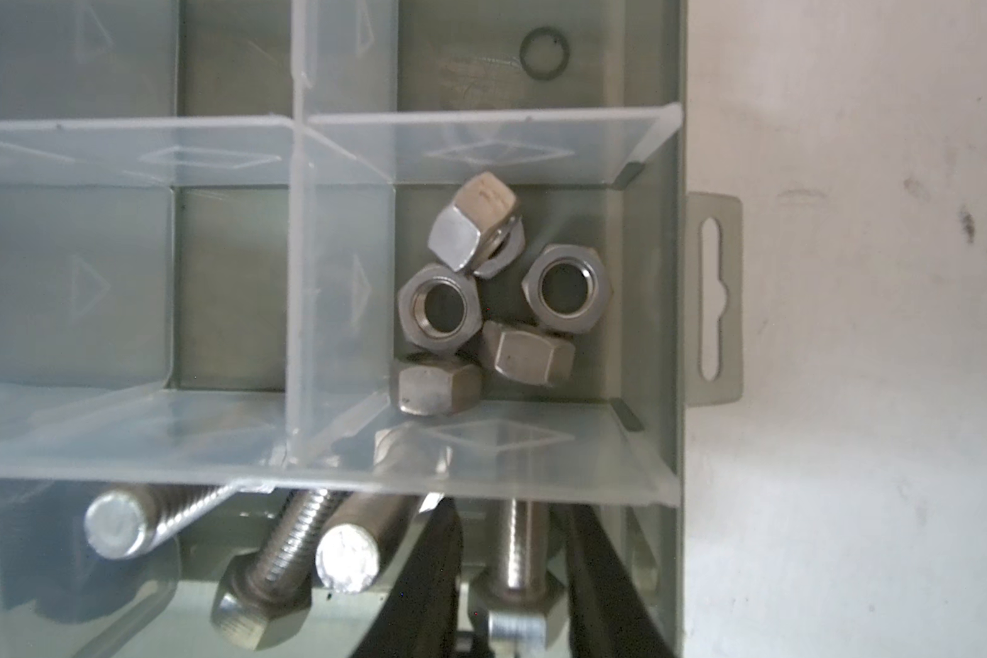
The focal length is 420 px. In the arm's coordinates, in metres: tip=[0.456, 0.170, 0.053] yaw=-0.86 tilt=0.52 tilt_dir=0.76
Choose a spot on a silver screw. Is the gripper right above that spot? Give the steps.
Silver screw: pixel (136, 516)
Going straight down, the gripper lands at: (510, 491)
Gap right in the image ~ -0.074 m
Gap up in the image ~ 0.007 m, after correcting for the viewing angle (in raw pixels, the point is below the landing spot)
Image right, in the arm's axes = (cos(yaw), sin(yaw)) = (cos(-0.86), sin(-0.86)) = (0.652, -0.758)
Image up, in the arm's axes = (-sin(yaw), cos(yaw)) = (0.758, 0.652)
Move = gap right * image right + gap up * image up = -0.074 * (0.652, -0.758) + 0.007 * (0.758, 0.652) = (-0.043, 0.061) m
Target = tip + move = (0.456, 0.170) + (-0.043, 0.061) = (0.413, 0.231) m
Distance to move = sqrt((-0.043)**2 + 0.061**2) = 0.075 m
Lined up (within 0.02 m)? 0.075 >= 0.02, so no
